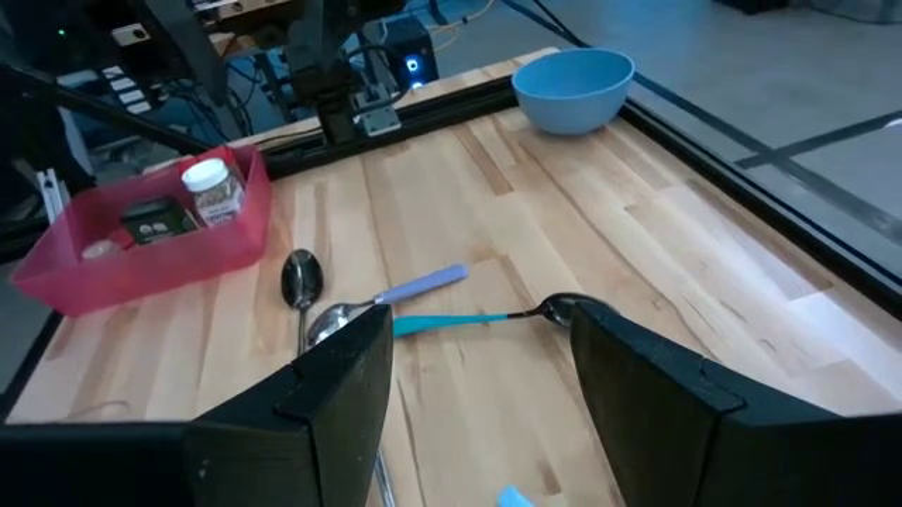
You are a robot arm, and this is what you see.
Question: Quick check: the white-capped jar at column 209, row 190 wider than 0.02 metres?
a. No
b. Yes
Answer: b

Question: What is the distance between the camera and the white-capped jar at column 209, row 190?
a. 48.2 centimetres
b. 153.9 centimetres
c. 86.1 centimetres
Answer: a

